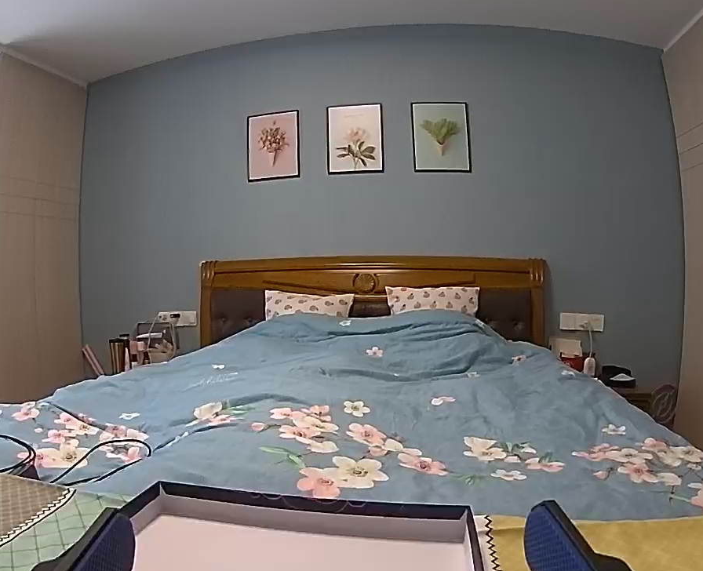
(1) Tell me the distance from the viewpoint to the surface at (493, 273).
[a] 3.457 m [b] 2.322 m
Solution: b
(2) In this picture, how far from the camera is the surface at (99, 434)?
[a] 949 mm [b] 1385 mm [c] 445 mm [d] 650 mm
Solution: a
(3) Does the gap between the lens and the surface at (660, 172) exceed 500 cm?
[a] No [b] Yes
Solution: a
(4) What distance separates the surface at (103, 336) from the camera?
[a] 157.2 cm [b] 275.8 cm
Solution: b
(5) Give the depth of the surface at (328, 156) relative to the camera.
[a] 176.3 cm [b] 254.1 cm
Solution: b
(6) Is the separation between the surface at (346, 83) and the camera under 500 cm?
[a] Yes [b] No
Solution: a
